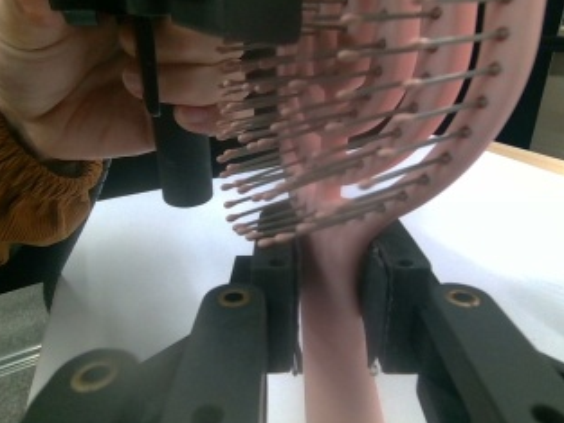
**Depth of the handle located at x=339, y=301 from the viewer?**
8.4 centimeters

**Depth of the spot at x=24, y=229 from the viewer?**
21.4 centimeters

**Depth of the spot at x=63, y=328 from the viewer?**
28.0 centimeters

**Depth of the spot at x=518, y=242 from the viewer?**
30.8 centimeters

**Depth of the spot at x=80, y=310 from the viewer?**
29.6 centimeters

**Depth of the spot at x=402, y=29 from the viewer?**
6.4 centimeters

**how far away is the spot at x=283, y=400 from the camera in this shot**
20.4 centimeters

